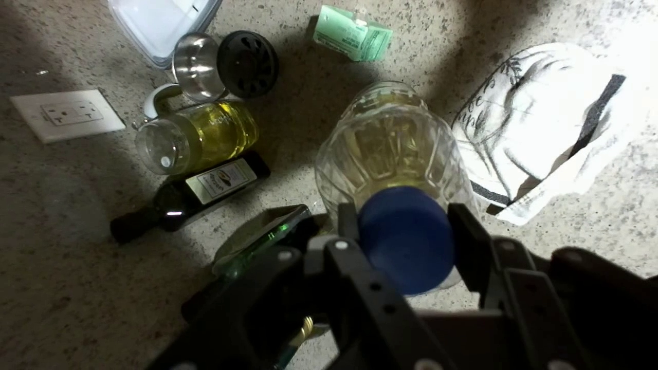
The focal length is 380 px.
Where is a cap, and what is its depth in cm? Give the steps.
Pixel: (405, 247)
Edges: (370, 199), (447, 276)
Size in the image = √((447 - 370)² + (276 - 199)²) = 109 px
Actual size ≈ 4.5 cm
Distance from the camera = focal length × actual size / size in the image = 380 × 4.5 / 109 = 15.7 cm
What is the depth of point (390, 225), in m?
0.153
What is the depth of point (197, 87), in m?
0.616
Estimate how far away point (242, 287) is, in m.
0.103
